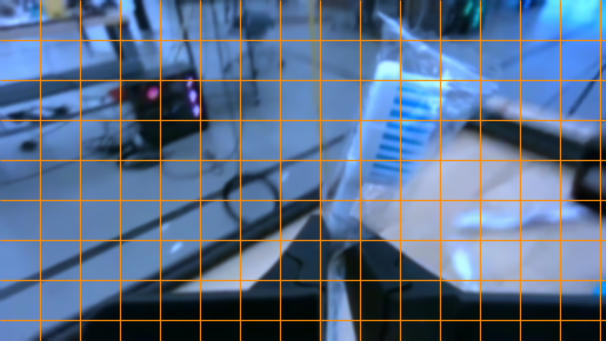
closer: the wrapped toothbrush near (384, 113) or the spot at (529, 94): the wrapped toothbrush near (384, 113)
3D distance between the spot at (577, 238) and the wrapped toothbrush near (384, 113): 15.9 inches
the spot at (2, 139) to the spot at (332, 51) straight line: 132.6 inches
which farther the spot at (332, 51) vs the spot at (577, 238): the spot at (332, 51)
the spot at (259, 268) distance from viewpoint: 13.0 inches
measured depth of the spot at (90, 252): 58.0 inches
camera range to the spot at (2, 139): 95.1 inches
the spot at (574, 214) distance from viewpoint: 14.6 inches
